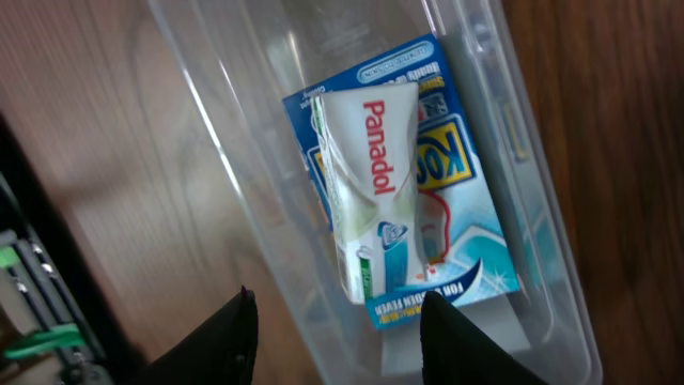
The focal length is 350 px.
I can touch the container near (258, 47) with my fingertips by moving 2.3 in left, 2.4 in up and 7.6 in forward.
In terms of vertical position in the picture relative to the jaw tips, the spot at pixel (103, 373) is further down.
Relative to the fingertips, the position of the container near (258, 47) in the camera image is higher.
